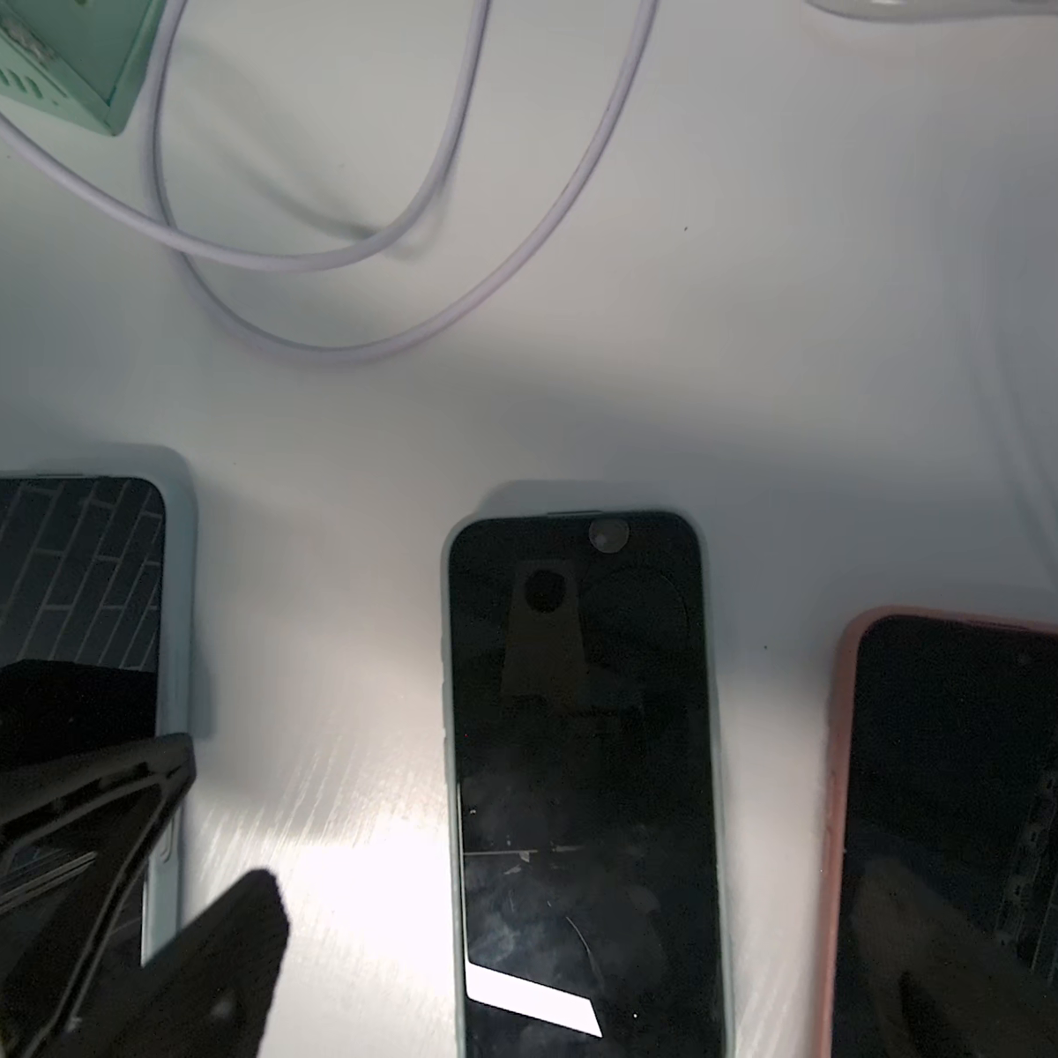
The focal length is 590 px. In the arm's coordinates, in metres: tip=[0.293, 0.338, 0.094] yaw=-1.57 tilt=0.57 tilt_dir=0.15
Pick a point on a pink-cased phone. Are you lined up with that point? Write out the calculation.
Pink-cased phone: at (984, 845)
Going straight down, the gripper lands at: (578, 764)
Offset right in the picture: about 0.107 m
Offset up in the picture: about -0.016 m
Picture right, in the arm's axes = (cos(yaw), sin(yaw)) = (cos(-1.57), sin(-1.57)) = (0.001, -1.000)
Picture up, in the arm's axes = (-sin(yaw), cos(yaw)) = (1.000, 0.001)
Move = offset right * picture right + offset up * picture up = 0.107 * (0.001, -1.000) + (-0.016) * (1.000, 0.001) = (-0.016, -0.107) m
Target = tip + move = (0.293, 0.338) + (-0.016, -0.107) = (0.277, 0.231) m
Length of the move = sqrt((-0.016)^2 + (-0.107)^2) = 0.108 m
Lined up (within 0.02 m)? 0.108 >= 0.02, so no
